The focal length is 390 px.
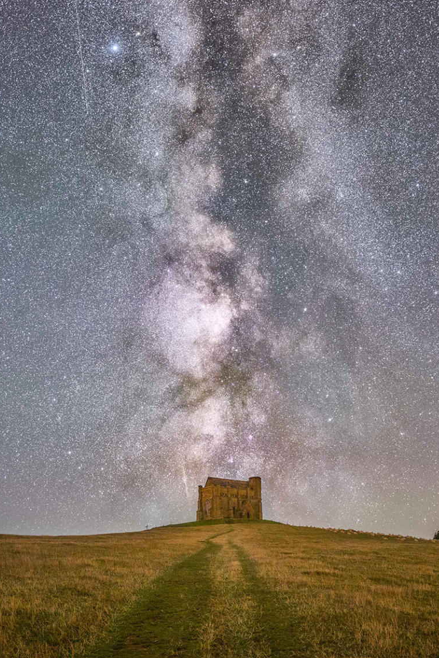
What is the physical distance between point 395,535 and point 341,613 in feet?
152

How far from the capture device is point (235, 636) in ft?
25.5

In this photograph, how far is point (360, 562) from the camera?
67.3 ft

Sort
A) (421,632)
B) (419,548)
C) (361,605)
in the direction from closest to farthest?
(421,632)
(361,605)
(419,548)

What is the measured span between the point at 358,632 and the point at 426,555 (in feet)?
75.2

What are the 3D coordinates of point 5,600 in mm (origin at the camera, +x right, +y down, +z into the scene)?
(-6000, 7788, 10397)

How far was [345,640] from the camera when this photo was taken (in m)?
7.61

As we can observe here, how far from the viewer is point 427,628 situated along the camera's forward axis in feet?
28.1

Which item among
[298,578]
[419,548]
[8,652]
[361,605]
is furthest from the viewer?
[419,548]

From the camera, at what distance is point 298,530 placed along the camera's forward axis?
5483cm

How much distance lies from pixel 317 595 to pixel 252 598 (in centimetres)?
221

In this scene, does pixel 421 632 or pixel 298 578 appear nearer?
pixel 421 632

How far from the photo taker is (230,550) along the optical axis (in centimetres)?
2661

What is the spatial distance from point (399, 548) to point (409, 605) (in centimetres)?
2437

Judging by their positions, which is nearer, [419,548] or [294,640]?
[294,640]

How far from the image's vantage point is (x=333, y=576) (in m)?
15.5

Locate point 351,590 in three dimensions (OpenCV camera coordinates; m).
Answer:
(4.56, 9.24, 12.66)

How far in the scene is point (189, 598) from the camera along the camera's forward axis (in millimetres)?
11303

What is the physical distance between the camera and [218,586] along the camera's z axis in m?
13.2

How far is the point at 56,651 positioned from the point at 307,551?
75.7 ft

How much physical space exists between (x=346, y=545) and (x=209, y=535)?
20444mm

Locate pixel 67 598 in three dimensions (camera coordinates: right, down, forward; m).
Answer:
(-4.55, 8.25, 11.07)

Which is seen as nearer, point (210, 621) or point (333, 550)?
point (210, 621)
